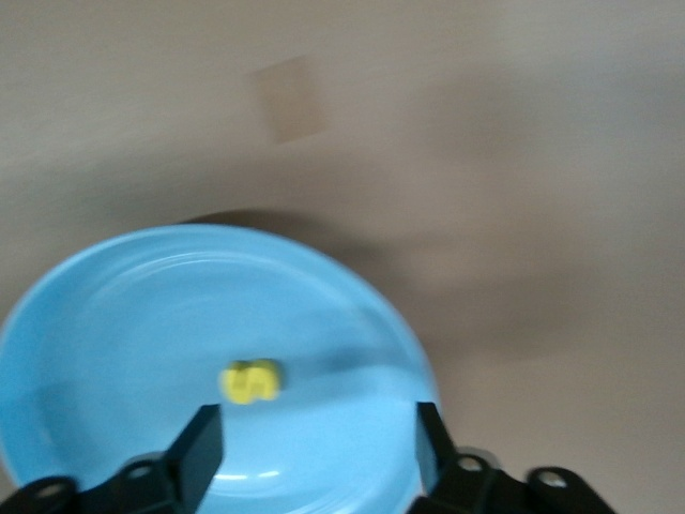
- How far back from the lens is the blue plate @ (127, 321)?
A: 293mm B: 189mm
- B: 189mm
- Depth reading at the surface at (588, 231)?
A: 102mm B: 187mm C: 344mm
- B: 187mm
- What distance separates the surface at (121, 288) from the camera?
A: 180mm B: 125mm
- A: 180mm
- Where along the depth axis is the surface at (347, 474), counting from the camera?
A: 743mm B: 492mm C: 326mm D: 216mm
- D: 216mm
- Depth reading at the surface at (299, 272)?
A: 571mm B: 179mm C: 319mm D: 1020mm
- B: 179mm
